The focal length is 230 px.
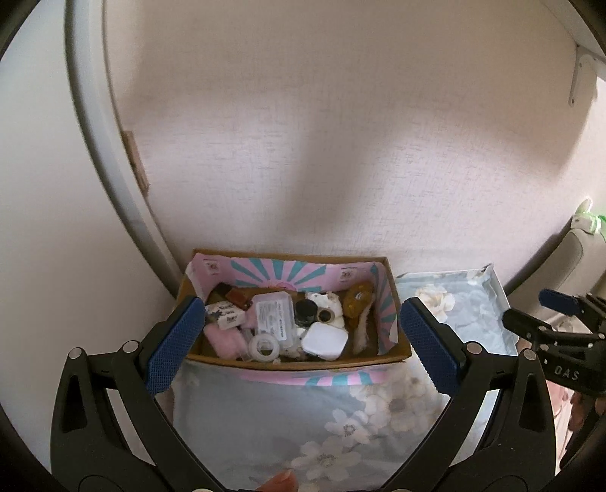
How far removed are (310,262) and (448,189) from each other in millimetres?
247

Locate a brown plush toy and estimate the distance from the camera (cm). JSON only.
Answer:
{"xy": [357, 298], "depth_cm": 38.6}

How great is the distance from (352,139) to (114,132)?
291 millimetres

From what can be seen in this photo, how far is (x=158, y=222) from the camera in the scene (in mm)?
324

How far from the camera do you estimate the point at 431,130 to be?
23.0cm

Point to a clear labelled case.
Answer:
(275, 315)

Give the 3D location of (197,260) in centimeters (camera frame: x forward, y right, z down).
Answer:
(36.5, -17.4, 3.3)

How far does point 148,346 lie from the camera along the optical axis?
0.07 meters

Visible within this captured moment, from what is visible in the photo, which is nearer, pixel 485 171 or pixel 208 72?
pixel 208 72

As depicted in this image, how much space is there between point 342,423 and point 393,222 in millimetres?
334

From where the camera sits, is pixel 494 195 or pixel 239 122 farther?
pixel 494 195

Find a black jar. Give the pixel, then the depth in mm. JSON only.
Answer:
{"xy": [306, 310], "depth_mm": 364}

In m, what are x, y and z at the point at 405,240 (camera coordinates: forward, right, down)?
(0.360, 0.172, 0.001)

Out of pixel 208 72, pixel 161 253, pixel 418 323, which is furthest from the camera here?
pixel 161 253

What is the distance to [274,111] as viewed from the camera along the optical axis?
223 mm

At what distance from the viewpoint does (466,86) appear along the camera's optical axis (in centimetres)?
18.2

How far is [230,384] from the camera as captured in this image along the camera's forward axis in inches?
12.79

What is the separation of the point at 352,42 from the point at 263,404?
1.636 ft

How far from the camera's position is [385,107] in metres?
0.22

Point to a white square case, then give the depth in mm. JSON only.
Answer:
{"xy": [324, 341], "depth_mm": 344}

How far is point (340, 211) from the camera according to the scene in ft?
1.04

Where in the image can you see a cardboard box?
(393, 354)

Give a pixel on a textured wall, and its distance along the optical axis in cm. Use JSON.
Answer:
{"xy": [303, 152], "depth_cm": 25.9}
